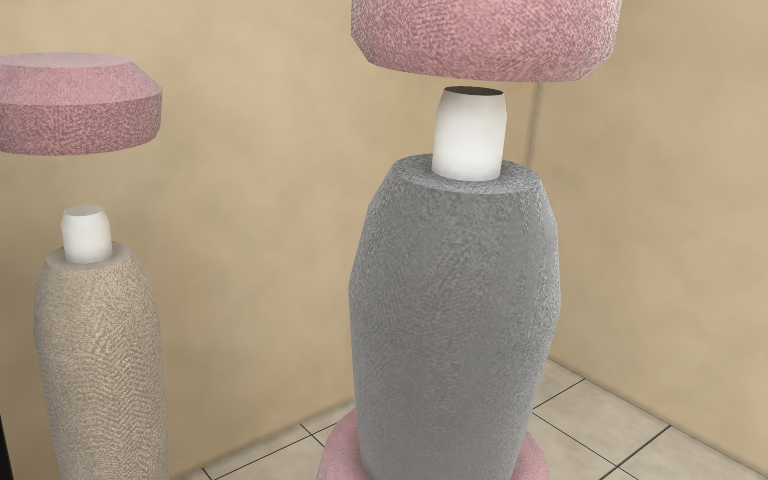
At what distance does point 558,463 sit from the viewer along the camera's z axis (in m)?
2.874

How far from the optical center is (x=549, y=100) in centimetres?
334.4

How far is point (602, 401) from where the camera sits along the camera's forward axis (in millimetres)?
3335

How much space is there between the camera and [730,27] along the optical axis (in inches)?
102.46

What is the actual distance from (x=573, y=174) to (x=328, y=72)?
150.5 cm

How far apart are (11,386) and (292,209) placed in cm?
117.2

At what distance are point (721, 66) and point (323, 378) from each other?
2249mm

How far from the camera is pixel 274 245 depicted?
2602mm

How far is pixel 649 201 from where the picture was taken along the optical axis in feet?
9.932

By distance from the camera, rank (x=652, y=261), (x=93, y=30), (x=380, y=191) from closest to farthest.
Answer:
(x=380, y=191) → (x=93, y=30) → (x=652, y=261)

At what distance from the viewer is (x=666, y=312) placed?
307.6cm

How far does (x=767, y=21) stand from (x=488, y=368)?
2.258 metres

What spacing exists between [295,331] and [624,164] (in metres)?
1.778

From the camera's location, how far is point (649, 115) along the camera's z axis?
294.2 centimetres

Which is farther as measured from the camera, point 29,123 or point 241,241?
point 241,241

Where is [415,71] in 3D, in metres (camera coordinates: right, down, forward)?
(0.045, -0.242, 0.904)

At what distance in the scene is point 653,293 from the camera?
10.197 ft

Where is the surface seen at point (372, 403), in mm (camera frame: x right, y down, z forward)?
(-21, 300, 1155)

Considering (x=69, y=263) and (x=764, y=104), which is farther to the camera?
(x=764, y=104)

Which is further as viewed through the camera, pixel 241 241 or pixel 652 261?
pixel 652 261

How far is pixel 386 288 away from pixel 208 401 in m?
1.854

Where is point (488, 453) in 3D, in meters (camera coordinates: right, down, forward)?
(0.189, 0.386, 1.140)

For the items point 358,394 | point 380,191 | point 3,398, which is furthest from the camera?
point 3,398
